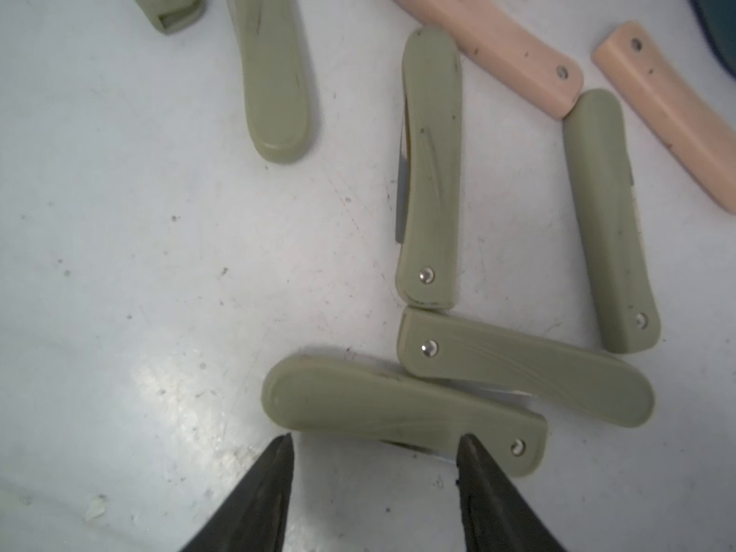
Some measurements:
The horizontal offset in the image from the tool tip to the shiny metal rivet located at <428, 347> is 1.8 cm right.
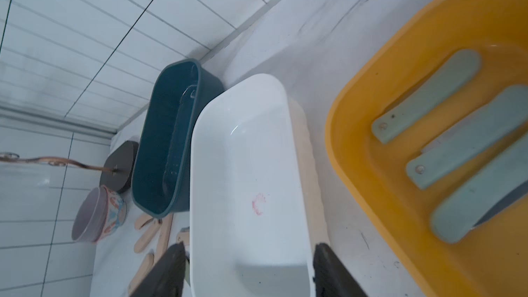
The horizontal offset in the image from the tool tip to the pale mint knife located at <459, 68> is 17.1 cm right.
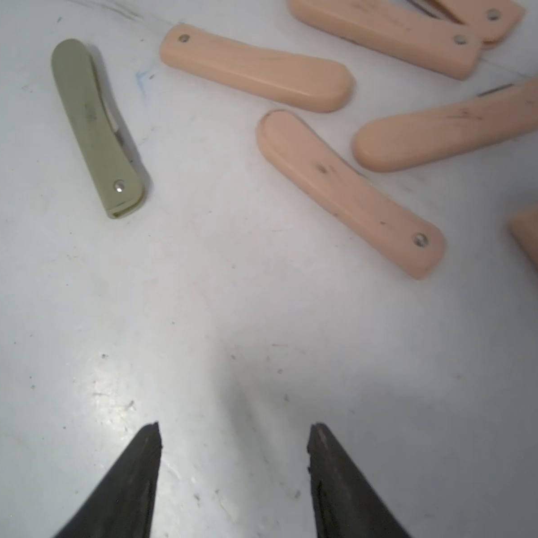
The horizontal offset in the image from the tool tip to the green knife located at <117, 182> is 5.8 cm left.
